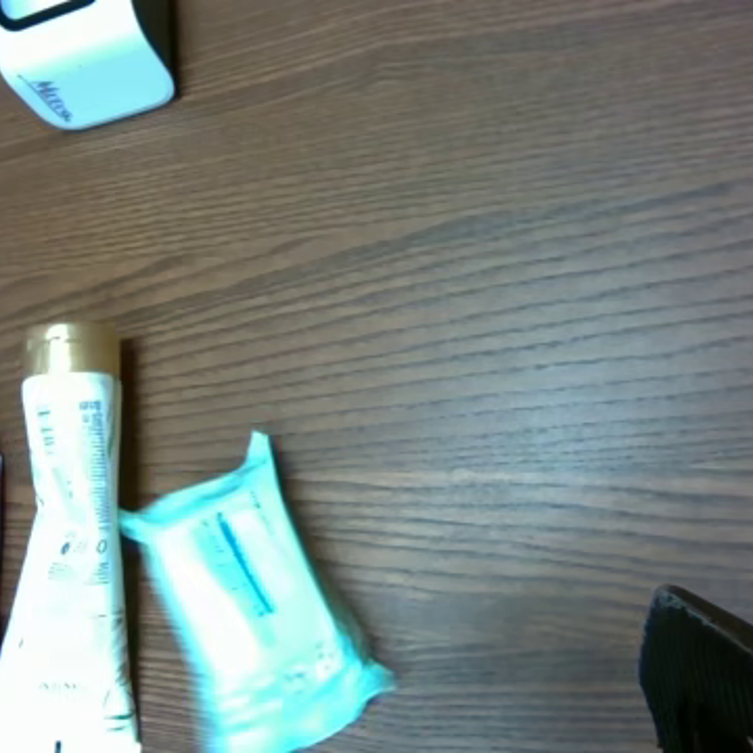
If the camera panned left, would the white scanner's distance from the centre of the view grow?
No
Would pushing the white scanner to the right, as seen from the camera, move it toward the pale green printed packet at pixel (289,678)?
Yes
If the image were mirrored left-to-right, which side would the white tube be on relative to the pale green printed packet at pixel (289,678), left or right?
Right
